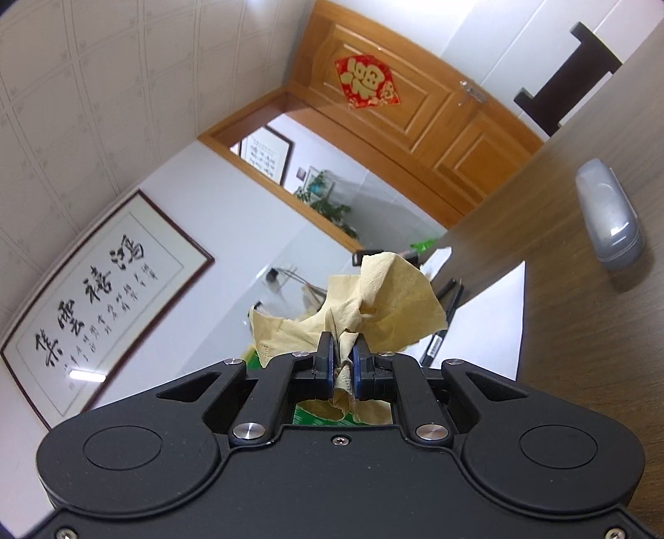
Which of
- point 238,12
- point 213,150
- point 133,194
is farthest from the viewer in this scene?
point 213,150

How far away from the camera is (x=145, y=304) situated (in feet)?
3.967

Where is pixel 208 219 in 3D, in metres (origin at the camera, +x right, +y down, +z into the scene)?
(-0.679, -0.251, 1.464)

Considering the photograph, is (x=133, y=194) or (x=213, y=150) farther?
(x=213, y=150)

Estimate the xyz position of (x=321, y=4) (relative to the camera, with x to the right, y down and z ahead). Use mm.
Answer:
(-122, -1631, 1394)

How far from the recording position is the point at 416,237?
264.3 centimetres

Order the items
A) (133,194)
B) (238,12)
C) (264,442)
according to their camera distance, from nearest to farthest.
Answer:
1. (264,442)
2. (238,12)
3. (133,194)

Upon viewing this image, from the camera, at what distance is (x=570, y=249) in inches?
9.69

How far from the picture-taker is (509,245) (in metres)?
0.383

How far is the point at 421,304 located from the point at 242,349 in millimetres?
1263

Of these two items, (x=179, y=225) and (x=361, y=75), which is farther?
(x=361, y=75)

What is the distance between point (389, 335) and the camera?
146 mm

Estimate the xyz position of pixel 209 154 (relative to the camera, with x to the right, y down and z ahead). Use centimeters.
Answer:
(-77.1, -67.0, 161.1)

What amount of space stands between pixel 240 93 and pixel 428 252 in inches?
65.37

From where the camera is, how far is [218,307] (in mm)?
1316

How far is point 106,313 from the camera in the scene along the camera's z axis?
1.127 m

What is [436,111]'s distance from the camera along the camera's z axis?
159.9 cm

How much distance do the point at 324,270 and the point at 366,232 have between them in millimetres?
1524

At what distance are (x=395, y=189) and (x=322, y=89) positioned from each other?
0.902 meters

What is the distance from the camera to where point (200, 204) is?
1.482 m

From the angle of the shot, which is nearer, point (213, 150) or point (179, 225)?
point (179, 225)

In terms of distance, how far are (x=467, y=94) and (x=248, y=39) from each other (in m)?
1.270

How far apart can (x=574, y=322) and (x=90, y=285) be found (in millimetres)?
1691
